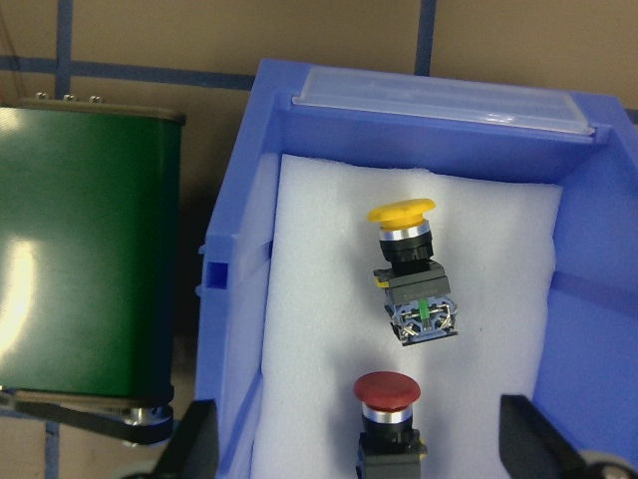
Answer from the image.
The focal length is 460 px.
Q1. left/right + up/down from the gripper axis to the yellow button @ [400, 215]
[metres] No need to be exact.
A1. 0.03 metres right, 0.06 metres up

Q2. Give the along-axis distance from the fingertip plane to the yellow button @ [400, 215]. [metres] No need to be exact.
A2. ~0.10 metres

